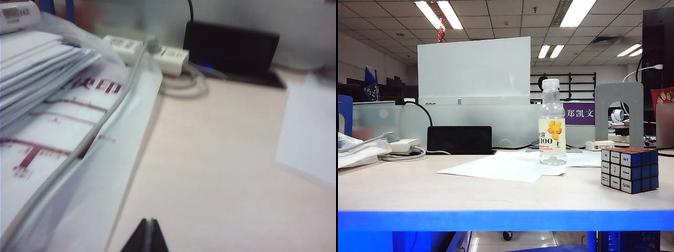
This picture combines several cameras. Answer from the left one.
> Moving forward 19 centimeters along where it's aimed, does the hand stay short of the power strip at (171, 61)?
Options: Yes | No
Yes
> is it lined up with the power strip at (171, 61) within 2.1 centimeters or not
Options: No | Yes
No
